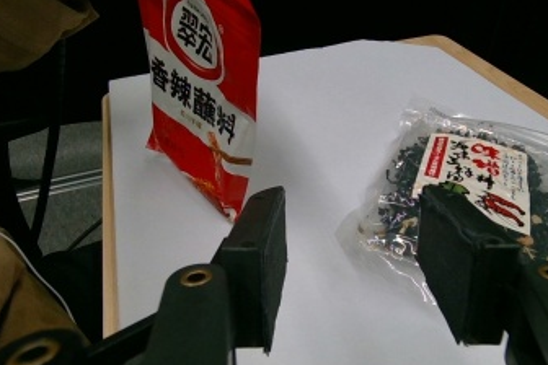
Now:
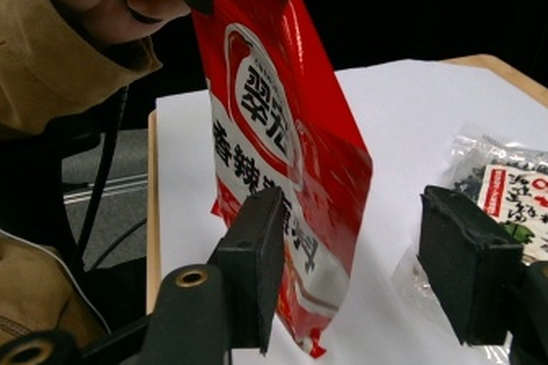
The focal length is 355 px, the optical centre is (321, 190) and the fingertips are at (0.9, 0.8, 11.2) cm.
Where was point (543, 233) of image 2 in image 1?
[478, 191]
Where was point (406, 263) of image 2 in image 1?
[352, 221]
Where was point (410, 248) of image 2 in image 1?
[357, 210]
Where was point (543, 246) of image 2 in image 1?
[477, 202]
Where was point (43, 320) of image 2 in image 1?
out of view
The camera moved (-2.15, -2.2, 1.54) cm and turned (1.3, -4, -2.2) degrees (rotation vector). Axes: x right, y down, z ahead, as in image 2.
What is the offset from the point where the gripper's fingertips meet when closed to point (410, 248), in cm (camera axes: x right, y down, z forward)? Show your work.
Same point in image 1: (357, 210)
Lens distortion: small
Without the rotation = (357, 210) rotated by (-1.3, 4, 2.2) degrees = (381, 220)
Disparity in x = 381 - 410 = -29 px
Pixels from centre = 381 - 321 = 60 px
Depth = (focal length · move right - pixels from centre · move ahead) / disparity = (355 · (-2.15) - 60 · 1.54) / (-29) = (-763.25 - 92.4) / (-29) = -855.65 / (-29) = 29.5 cm
Right of the camera = (x - centre x) · depth / focal length = (410 - 321) · 29.5 / 355 = 7.4 cm
Down from the camera = (y - centre y) · depth / focal length = (248 - 190) · 29.5 / 355 = 4.8 cm
From the fingertips = (right, down, depth) - fingertips = (7.4, 4.8, 29.5) - (0.9, 0.8, 11.2) = (6.5, 4.0, 18.3) cm
Would the fingertips close on that exact spot? no
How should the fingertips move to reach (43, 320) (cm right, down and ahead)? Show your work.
Same point in image 1: out of view, so can't triangulate
Depth ≈ 22.8 cm
Right of the camera ≈ -18.1 cm
Down from the camera ≈ 8.4 cm
From the fingertips = (right, down, depth) - fingertips = (-18.1, 8.4, 22.8) - (0.9, 0.8, 11.2) = (-19.0, 7.6, 11.6) cm
Would the fingertips close on that exact spot? no
